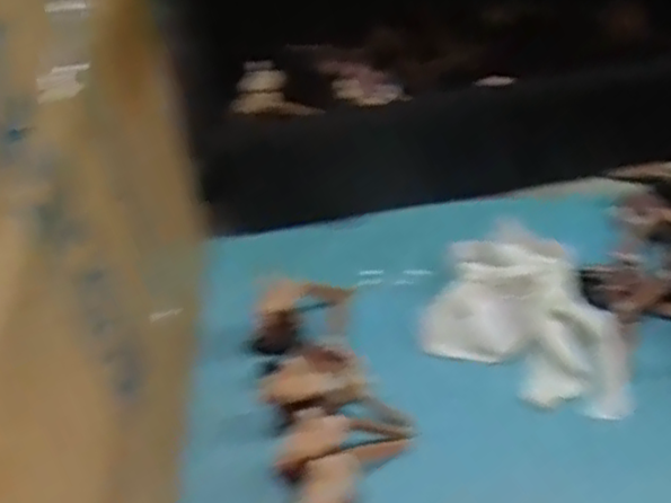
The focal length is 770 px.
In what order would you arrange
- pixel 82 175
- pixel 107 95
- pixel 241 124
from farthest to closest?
1. pixel 241 124
2. pixel 107 95
3. pixel 82 175

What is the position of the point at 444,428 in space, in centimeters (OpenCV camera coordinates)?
(6.0, 9.6, 42.3)

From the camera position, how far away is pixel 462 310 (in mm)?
454

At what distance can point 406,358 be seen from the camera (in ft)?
1.465

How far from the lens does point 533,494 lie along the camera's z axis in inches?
15.83

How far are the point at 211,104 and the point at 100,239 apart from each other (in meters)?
0.274

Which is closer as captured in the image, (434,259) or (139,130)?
(139,130)

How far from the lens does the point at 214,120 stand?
54.8 centimetres

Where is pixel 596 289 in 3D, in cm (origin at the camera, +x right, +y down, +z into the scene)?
(15.4, 2.2, 45.9)

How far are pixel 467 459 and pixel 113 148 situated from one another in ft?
0.796

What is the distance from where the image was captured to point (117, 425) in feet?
0.979

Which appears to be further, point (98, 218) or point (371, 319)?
point (371, 319)

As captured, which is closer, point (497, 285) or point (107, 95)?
point (107, 95)

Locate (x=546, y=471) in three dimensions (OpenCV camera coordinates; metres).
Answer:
(0.110, 0.115, 0.406)

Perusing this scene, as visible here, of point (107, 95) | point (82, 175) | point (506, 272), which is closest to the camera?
point (82, 175)

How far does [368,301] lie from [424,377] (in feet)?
0.199

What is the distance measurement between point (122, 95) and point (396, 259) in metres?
0.225

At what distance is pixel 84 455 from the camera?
0.261 meters

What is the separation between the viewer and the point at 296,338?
46.0cm

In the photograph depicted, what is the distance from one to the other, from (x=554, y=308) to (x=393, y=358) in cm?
9.5

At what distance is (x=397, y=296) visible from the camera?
18.64 inches

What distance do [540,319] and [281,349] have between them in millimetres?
151

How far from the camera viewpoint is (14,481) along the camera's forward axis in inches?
8.13
